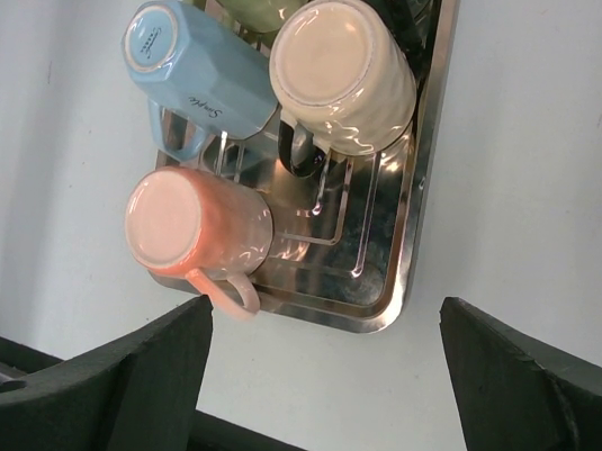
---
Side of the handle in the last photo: left.
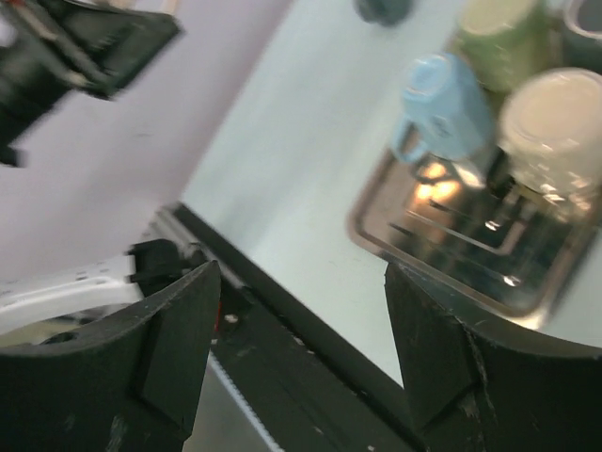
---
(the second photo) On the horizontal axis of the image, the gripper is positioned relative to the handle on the left.
